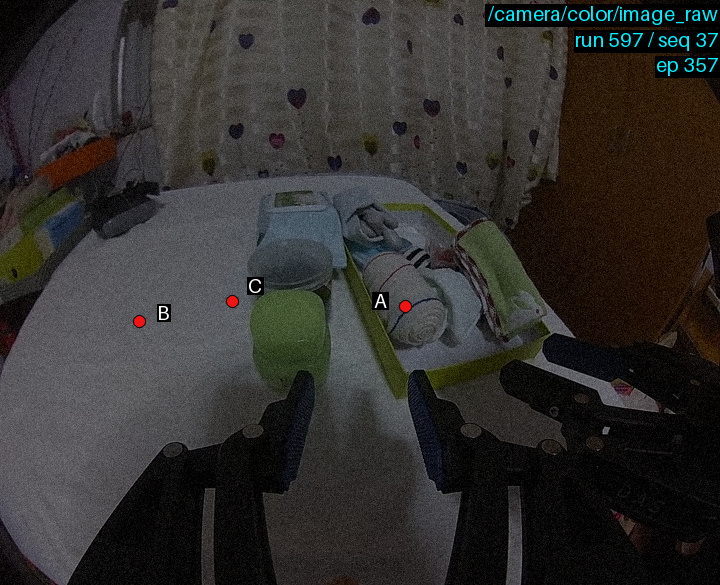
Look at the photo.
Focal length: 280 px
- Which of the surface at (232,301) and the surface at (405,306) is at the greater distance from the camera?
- The surface at (232,301).
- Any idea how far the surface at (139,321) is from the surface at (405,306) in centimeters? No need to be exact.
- About 26 cm.
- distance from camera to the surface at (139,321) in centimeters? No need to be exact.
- About 22 cm.
